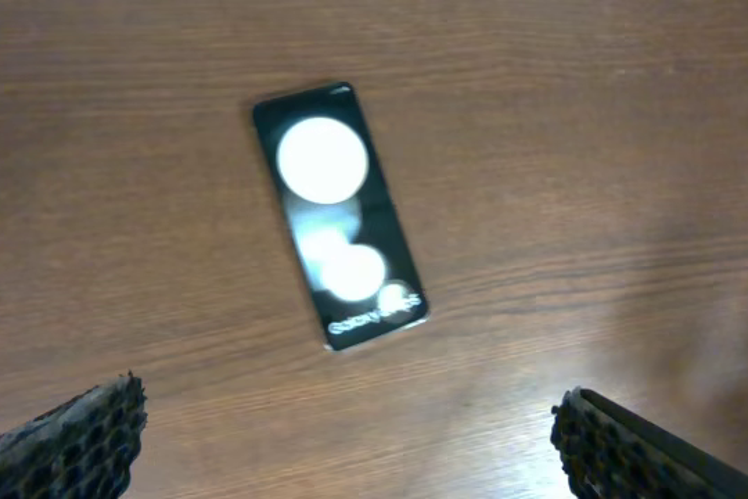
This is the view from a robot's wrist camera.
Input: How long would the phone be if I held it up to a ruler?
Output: 16.1 centimetres.
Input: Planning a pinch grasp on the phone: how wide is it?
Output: 6.8 centimetres.
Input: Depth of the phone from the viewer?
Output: 28.5 centimetres.
